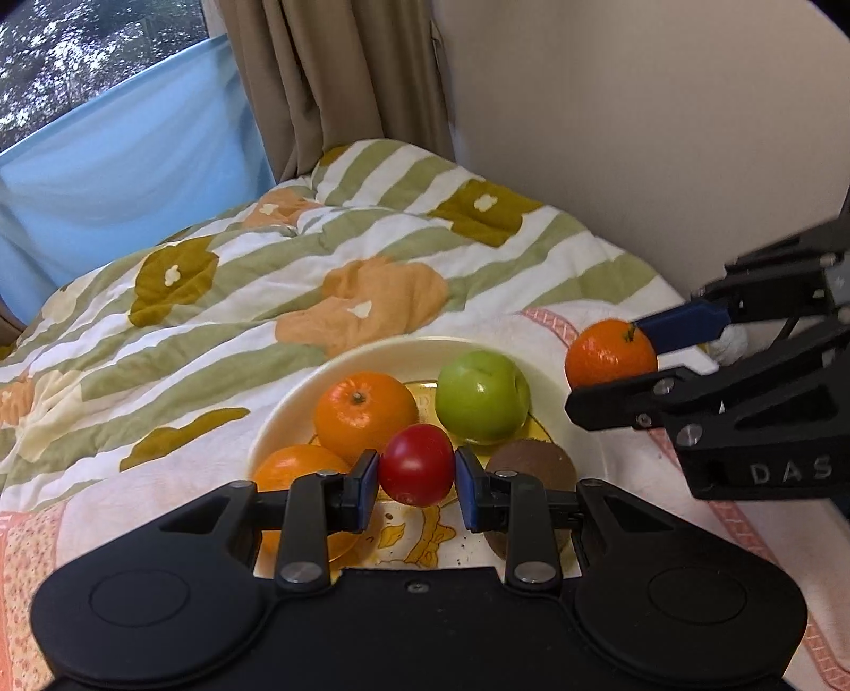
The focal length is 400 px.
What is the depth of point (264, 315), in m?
0.664
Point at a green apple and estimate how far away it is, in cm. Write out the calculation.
Location: (482, 402)
Opposite edges: (436, 391), (530, 402)
Apparent size = sqrt((530 - 436)^2 + (402 - 391)^2) = 95 px
Actual size: about 5.2 cm
Distance from the camera = focal length * actual size / apparent size = 400 * 5.2 / 95 = 21.9 cm
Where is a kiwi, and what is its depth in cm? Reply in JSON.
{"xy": [547, 461], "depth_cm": 18.0}
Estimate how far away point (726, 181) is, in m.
0.512
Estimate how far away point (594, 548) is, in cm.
7.4
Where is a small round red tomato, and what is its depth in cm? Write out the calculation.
Location: (417, 461)
Opposite edges: (416, 424), (416, 506)
Apparent size = 506 - 424 = 82 px
Actual size: about 3.3 cm
Distance from the camera = focal length * actual size / apparent size = 400 * 3.3 / 82 = 16.1 cm
